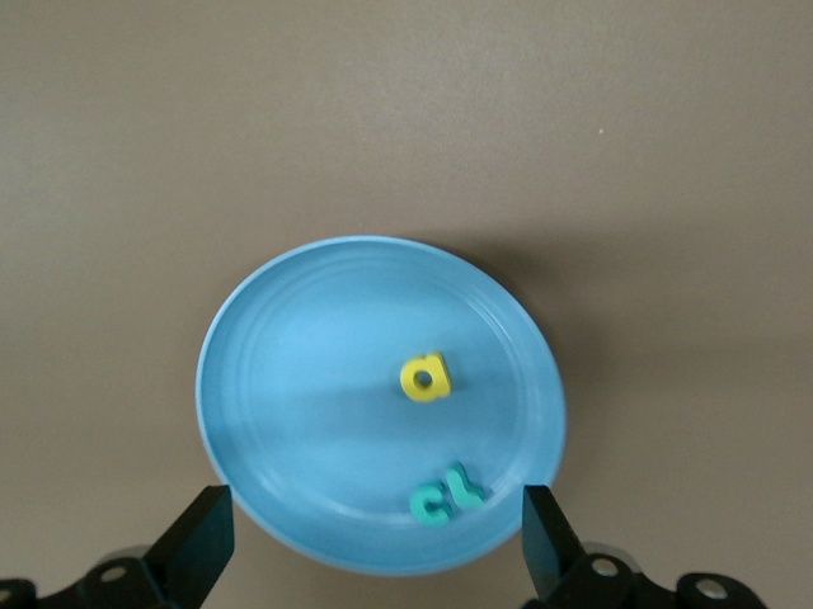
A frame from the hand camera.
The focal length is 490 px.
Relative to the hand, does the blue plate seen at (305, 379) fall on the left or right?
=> left
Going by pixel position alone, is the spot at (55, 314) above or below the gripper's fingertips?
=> above
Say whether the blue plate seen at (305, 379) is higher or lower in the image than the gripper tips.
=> higher
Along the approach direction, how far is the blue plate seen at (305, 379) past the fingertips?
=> approximately 0.118 m
